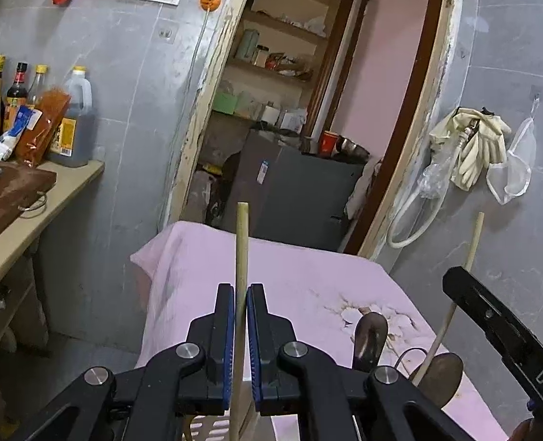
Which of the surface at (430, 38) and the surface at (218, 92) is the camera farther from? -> the surface at (218, 92)
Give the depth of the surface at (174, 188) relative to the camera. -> 0.797m
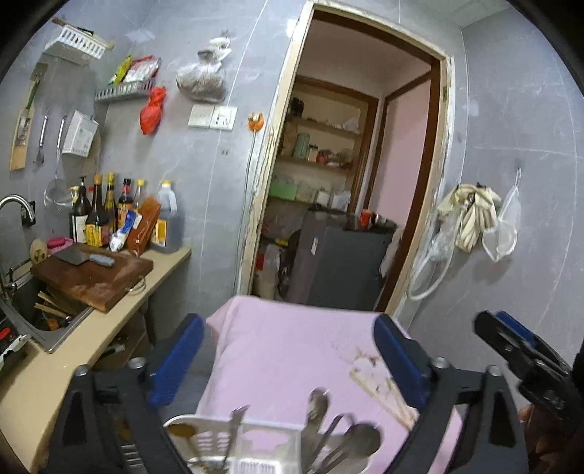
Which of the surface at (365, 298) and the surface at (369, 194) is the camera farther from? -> the surface at (369, 194)
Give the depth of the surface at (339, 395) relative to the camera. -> 0.348m
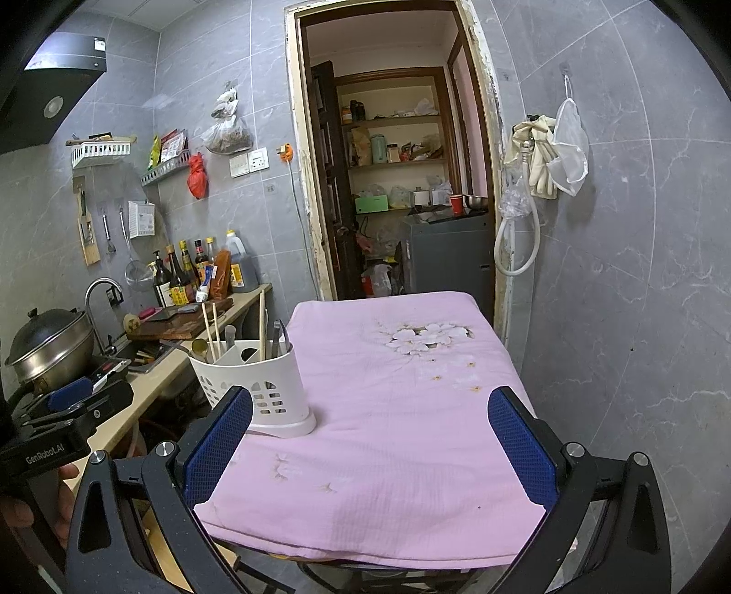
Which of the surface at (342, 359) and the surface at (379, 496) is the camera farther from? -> the surface at (342, 359)
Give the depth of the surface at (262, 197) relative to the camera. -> 0.975m
